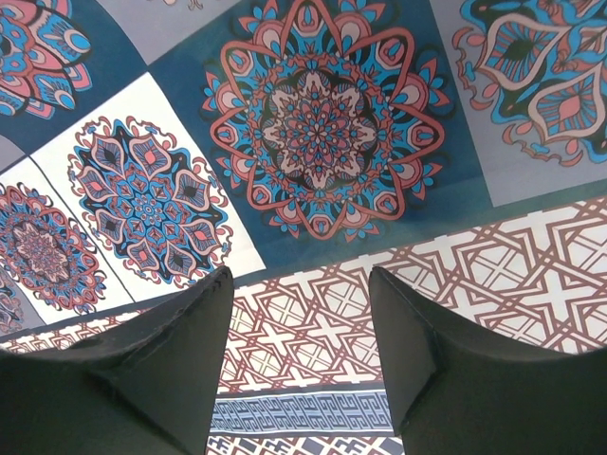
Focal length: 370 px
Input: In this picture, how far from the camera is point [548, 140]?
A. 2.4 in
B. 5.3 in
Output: B. 5.3 in
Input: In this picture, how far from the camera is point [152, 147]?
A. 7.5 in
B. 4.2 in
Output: A. 7.5 in
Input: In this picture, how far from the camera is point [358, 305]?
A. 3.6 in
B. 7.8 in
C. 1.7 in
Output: B. 7.8 in
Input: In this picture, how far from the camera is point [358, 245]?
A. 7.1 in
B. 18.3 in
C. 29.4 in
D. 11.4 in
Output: A. 7.1 in
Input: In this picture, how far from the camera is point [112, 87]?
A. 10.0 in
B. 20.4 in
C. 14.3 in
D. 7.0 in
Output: D. 7.0 in
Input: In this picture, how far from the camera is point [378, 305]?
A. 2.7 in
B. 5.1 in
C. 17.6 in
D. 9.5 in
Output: B. 5.1 in
